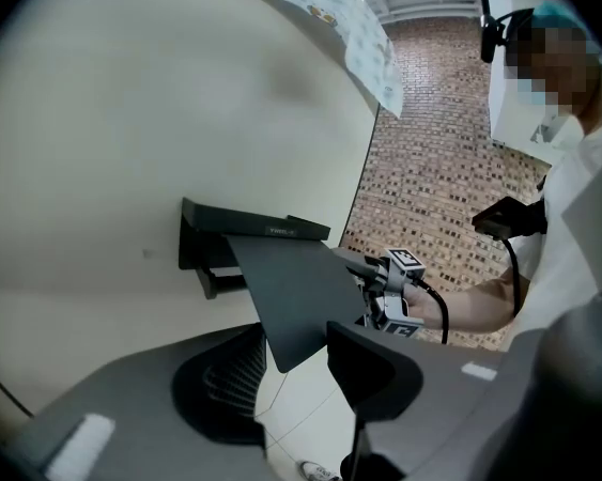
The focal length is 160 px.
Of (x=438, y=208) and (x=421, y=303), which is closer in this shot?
(x=421, y=303)

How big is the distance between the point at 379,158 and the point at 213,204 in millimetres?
2157

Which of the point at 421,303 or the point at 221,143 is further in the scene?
the point at 421,303

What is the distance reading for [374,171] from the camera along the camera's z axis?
181.9 cm

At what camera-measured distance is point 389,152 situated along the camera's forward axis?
5.554 ft

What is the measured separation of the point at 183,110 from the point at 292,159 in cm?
17.4

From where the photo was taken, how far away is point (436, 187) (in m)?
1.329

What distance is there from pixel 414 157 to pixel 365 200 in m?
0.758

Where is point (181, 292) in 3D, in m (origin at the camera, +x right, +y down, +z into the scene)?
(-0.175, 0.076, 0.196)

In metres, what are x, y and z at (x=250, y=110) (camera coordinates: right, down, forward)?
(-0.067, -0.179, 0.181)

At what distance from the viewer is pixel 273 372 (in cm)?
44.8

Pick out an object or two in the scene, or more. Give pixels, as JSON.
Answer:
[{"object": "holder", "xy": [252, 222]}, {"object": "wall", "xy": [113, 130]}]

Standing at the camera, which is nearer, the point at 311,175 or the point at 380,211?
the point at 311,175

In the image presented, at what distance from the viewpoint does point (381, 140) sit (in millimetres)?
1767

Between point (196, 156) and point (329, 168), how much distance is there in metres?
0.257

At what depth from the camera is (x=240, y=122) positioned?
0.585ft

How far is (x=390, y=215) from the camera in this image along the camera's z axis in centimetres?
166.3

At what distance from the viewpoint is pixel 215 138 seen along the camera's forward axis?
0.166 m
